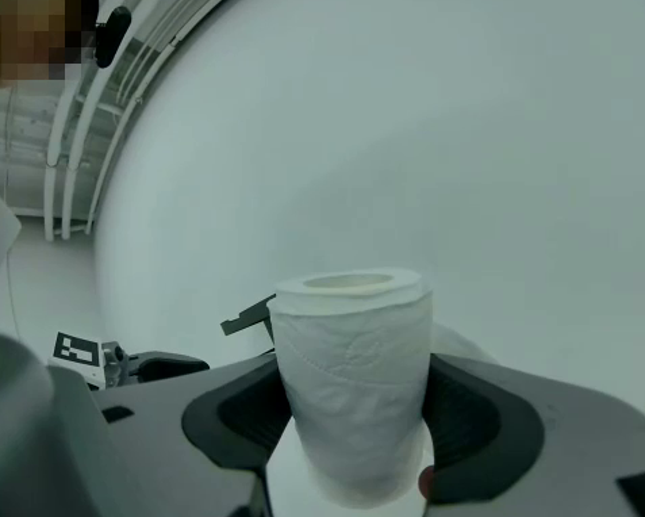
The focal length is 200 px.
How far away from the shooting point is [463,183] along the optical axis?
0.738 feet

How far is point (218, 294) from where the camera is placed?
18.02 inches

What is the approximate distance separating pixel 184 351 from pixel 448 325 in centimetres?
74.3

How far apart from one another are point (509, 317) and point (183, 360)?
46.4 centimetres

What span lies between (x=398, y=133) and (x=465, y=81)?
5.78 inches

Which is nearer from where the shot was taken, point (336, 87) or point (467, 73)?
point (467, 73)

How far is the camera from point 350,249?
0.987ft

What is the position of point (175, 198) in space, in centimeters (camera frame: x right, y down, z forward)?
(-45.9, -17.8, 55.8)

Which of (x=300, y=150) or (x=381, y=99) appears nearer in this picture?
(x=381, y=99)

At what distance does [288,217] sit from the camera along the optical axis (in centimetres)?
35.0

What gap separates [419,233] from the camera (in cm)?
25.6

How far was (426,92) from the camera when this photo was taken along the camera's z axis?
0.23m

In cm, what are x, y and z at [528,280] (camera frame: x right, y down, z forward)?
(27.4, 3.4, 19.2)

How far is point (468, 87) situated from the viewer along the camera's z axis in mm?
202

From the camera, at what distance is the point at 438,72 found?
8.61 inches

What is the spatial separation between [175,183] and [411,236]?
691 millimetres
